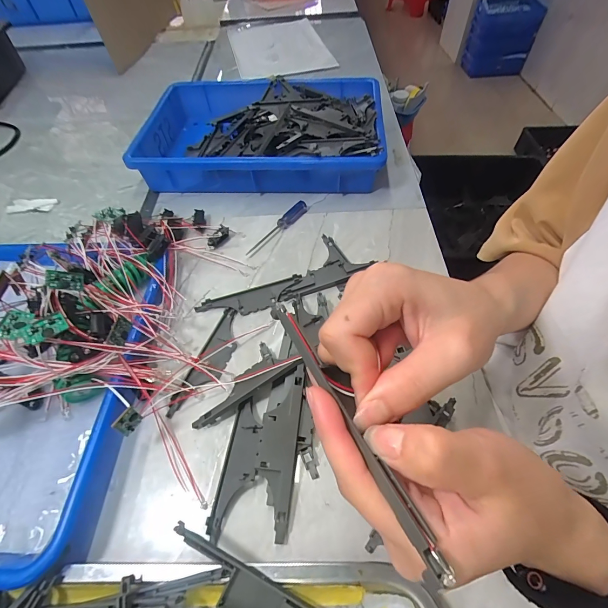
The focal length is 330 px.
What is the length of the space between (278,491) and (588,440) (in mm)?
215

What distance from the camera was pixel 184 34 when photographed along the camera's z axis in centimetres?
96.7

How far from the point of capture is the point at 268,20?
3.191 feet

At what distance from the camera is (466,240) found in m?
1.14

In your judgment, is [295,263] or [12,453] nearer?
[12,453]

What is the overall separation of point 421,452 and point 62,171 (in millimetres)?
684

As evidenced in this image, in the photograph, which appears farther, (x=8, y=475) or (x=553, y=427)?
(x=8, y=475)

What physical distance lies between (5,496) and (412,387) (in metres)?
0.34

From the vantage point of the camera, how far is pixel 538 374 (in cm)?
25.0

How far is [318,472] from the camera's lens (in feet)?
0.93

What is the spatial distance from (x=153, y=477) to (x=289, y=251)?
0.28m

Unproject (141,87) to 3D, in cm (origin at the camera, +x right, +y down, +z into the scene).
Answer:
(-40.3, -53.7, 81.8)

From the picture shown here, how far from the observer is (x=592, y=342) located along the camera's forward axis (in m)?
0.21

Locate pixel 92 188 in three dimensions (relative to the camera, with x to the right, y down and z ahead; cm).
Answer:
(-34.1, -18.7, 53.1)

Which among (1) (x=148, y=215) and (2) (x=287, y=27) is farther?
(2) (x=287, y=27)

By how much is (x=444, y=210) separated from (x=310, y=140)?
3.014ft

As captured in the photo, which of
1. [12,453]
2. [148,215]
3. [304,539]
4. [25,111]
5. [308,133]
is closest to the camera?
[304,539]

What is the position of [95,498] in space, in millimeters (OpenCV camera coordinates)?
(-175, 163, 277)

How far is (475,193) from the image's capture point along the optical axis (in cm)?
122.9

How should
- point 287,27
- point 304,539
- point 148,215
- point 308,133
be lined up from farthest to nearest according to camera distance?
point 287,27 > point 308,133 > point 148,215 > point 304,539

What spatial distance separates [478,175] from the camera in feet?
4.00

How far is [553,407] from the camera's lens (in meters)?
0.24

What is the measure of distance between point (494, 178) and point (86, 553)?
1454 millimetres
